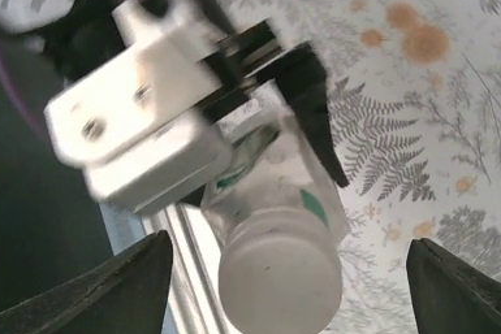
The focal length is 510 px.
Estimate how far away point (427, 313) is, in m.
0.13
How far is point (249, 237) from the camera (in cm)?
15.4
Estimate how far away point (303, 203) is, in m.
0.20
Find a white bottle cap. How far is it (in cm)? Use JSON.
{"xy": [280, 274], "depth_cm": 15.4}
